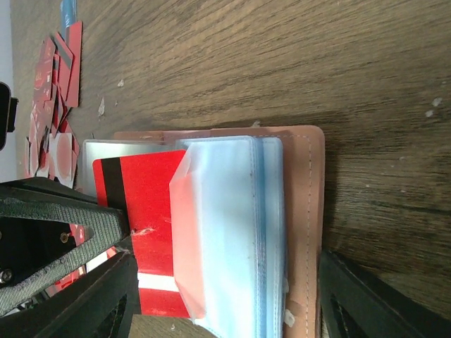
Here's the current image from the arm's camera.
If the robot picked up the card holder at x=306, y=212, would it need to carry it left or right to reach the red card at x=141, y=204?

Left.

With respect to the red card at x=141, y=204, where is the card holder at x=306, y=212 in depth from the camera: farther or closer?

Closer.

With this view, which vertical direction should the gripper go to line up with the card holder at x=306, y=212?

Up.

